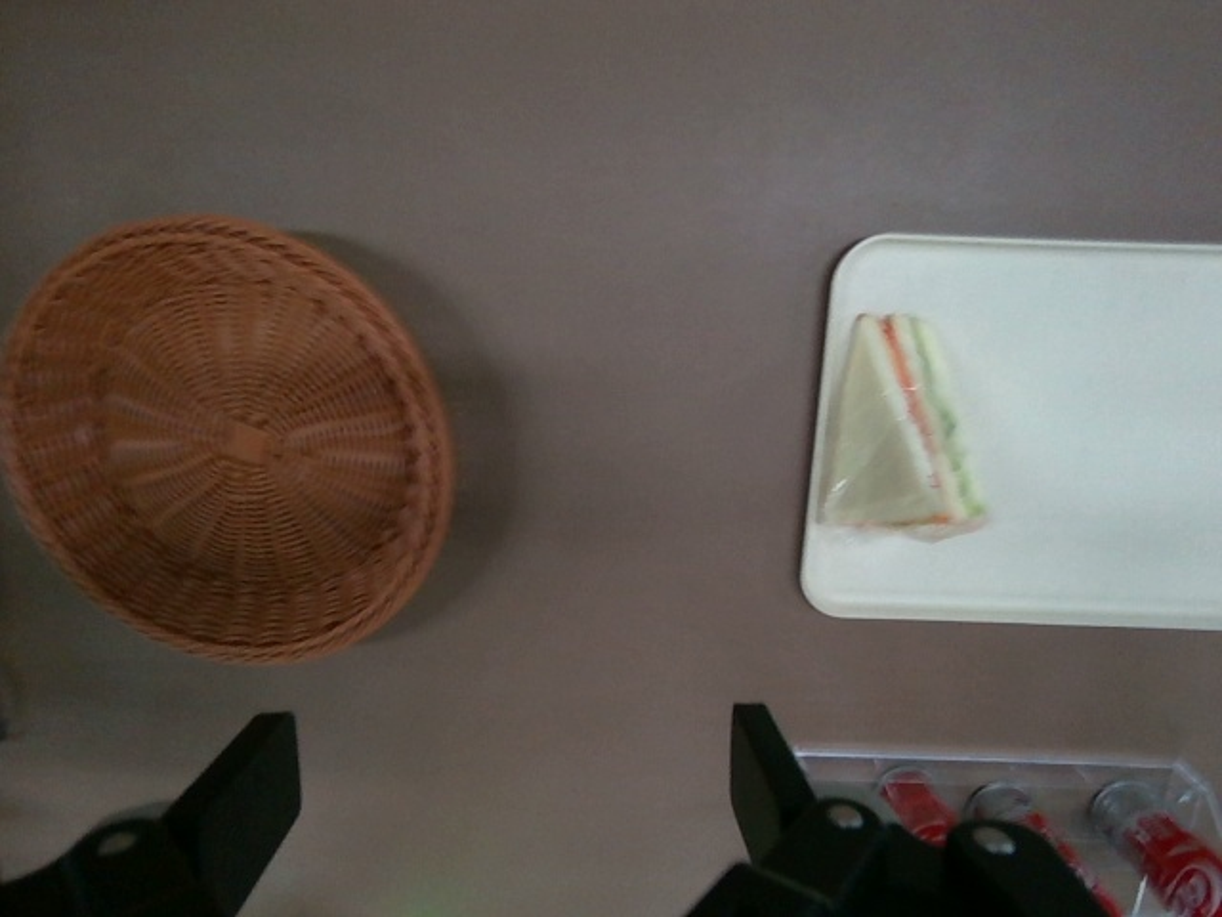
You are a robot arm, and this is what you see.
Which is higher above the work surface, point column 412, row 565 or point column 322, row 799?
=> It's point column 412, row 565.
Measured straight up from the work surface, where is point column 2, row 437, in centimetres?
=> Its height is 5.8 cm.
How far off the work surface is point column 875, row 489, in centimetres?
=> It's 1.6 cm up.
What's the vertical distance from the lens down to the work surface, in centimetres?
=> The camera is at 50.0 cm.
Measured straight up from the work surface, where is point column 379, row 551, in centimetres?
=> It's 2.4 cm up.
